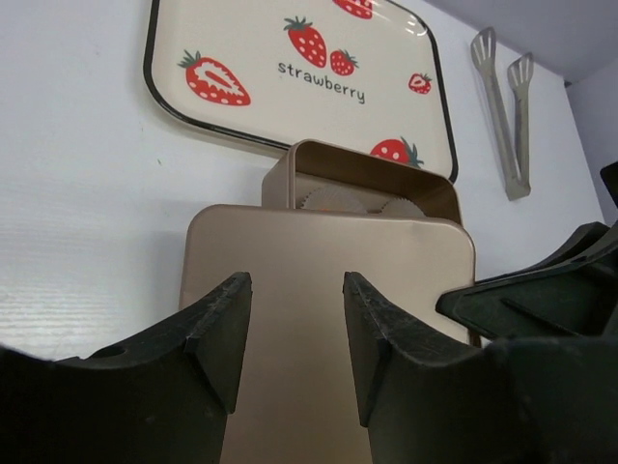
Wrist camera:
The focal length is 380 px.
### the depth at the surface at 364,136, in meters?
0.411 m

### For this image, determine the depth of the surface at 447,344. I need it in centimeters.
7.6 cm

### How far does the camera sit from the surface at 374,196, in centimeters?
36.4 cm

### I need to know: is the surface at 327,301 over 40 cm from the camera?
No

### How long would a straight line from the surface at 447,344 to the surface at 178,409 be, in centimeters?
5.3 cm

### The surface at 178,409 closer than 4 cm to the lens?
No

